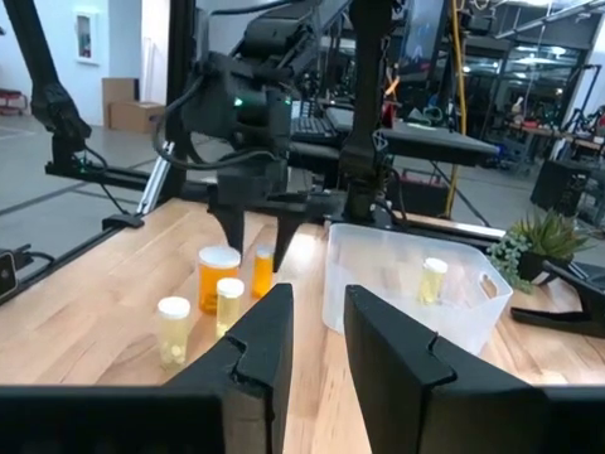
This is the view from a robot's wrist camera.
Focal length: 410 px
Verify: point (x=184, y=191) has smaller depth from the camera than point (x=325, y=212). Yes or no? no
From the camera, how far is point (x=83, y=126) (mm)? 801 mm
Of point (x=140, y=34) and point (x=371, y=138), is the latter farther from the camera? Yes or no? no
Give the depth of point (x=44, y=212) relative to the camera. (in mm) 2510 mm
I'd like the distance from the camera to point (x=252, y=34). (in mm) 428 mm
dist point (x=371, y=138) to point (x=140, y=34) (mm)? 5236 mm
